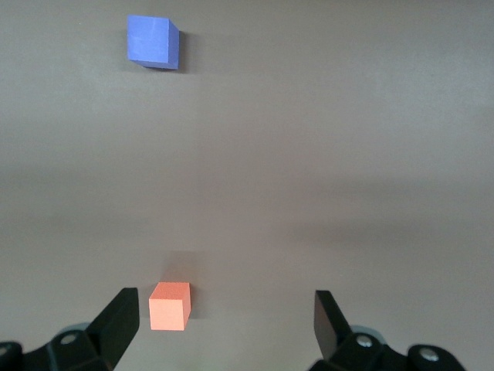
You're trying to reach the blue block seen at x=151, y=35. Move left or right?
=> The answer is left.
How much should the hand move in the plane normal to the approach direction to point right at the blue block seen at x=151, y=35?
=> It's 13 cm left and 24 cm up.
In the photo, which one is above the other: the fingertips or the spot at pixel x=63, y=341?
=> In the photo, the fingertips are above the spot at pixel x=63, y=341.
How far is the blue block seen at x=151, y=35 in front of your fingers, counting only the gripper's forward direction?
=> Around 29 cm to go.
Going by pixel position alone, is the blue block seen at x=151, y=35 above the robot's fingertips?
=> Yes.
